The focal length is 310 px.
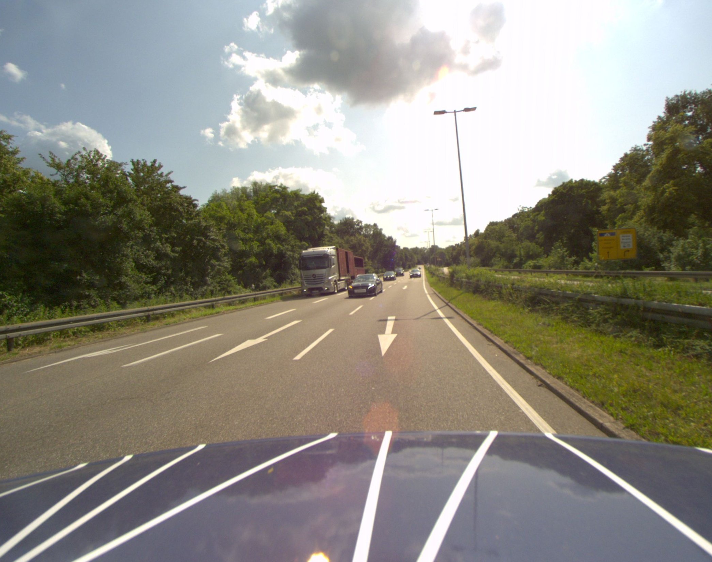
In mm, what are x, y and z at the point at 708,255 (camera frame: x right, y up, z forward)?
(20125, 1410, 15549)

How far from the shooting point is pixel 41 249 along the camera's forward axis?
13.0 m

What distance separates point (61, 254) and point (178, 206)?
659 centimetres

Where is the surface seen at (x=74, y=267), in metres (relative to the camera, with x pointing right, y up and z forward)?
(-10.84, 0.55, 13.46)

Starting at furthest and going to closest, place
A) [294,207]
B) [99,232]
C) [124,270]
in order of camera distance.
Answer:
[294,207]
[124,270]
[99,232]

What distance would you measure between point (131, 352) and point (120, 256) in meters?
8.44

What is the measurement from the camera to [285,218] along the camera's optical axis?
39618 mm

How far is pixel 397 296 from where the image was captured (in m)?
19.5

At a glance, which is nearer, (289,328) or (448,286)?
(289,328)

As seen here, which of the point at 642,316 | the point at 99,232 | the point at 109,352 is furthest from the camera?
the point at 99,232

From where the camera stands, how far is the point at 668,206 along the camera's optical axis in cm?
2345

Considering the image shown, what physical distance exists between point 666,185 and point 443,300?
80.4ft

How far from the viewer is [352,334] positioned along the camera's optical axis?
8.46m

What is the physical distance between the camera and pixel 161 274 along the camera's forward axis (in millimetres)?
17826

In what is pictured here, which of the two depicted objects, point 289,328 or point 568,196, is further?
point 568,196

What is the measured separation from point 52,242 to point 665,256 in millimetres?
32770

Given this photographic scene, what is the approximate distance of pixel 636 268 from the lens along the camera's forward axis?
2024 centimetres

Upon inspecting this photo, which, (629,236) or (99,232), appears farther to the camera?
(629,236)

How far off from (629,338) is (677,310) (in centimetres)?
85

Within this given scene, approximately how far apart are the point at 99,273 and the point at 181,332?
6251 millimetres

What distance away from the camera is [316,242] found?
47409 millimetres

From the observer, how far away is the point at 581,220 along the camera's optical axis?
172 ft

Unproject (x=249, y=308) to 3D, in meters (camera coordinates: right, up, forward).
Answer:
(-5.90, -1.53, 18.53)
